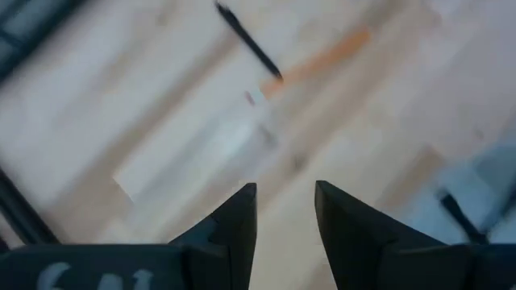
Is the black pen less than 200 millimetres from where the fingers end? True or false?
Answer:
False
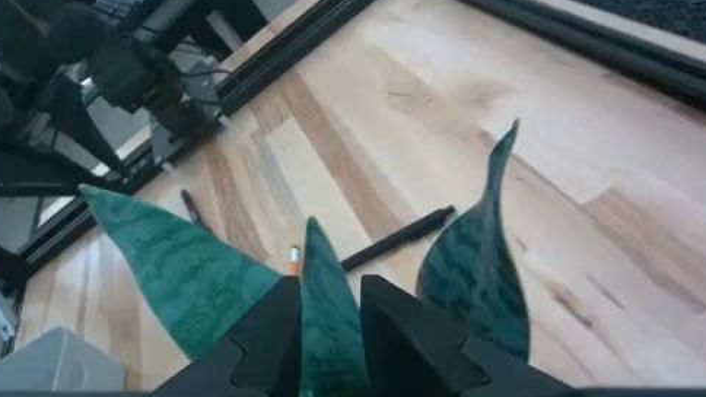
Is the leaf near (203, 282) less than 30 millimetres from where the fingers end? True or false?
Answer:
False
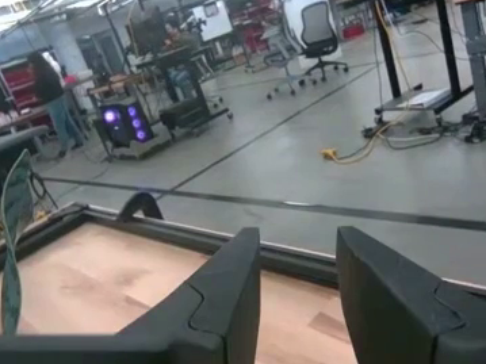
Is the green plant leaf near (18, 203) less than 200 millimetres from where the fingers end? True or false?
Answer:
True
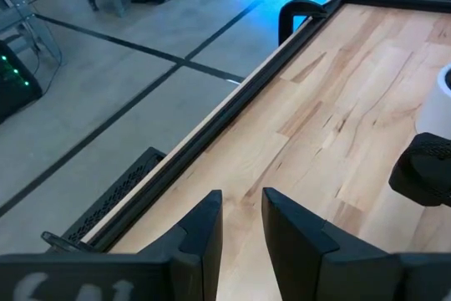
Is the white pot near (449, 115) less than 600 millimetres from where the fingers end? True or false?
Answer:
True
